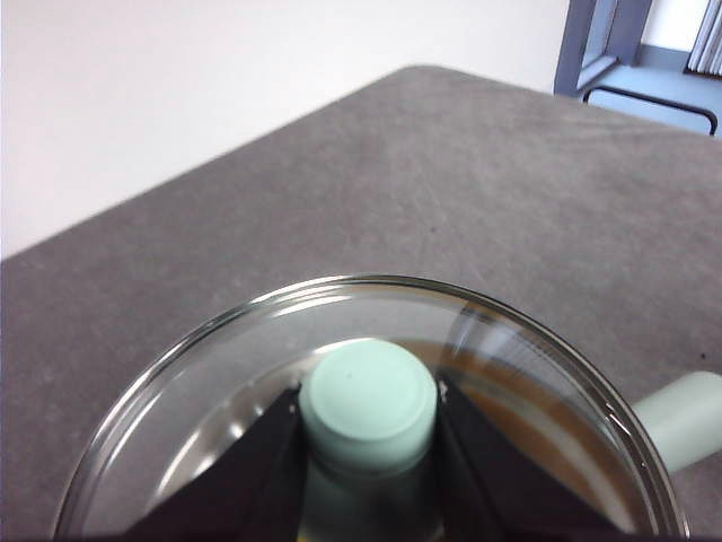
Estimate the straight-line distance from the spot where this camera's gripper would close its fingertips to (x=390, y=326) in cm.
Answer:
6.4

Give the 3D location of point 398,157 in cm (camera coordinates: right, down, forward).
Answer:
(3.5, -13.8, 61.7)

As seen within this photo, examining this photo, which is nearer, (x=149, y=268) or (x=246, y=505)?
(x=246, y=505)

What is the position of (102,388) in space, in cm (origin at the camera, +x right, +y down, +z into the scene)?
(-19.2, 8.4, 37.1)

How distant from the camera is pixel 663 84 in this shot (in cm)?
274.0

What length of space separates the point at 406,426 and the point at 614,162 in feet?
1.926

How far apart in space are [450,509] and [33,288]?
47.0 centimetres

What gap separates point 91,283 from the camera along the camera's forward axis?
45.5cm

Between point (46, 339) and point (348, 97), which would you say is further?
point (348, 97)

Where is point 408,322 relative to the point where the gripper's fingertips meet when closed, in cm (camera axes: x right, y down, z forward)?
(1.3, -1.1, 6.3)

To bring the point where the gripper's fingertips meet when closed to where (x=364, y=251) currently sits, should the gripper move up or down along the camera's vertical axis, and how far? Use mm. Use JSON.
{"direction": "up", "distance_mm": 49}

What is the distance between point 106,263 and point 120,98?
167mm

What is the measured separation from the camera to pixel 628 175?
0.572 m

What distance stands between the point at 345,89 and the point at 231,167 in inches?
9.40

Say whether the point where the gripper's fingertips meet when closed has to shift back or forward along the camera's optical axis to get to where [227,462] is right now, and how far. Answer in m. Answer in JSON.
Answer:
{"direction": "back", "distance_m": 0.039}

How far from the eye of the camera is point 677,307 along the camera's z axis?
1.379 ft

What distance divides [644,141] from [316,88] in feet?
1.398

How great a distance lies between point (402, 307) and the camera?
0.619 ft

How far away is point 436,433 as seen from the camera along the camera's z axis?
0.108 metres

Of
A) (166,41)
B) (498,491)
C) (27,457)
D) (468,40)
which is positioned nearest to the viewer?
(498,491)

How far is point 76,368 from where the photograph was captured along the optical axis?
15.14 inches

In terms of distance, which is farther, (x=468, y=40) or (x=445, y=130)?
(x=468, y=40)

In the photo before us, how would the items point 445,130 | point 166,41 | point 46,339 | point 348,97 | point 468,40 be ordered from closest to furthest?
point 46,339, point 166,41, point 445,130, point 348,97, point 468,40

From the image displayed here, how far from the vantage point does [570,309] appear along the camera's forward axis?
42.1 cm

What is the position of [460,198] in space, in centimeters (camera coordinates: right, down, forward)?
(9.8, -7.9, 54.9)

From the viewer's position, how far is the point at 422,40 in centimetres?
83.8

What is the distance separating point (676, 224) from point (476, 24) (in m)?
0.603
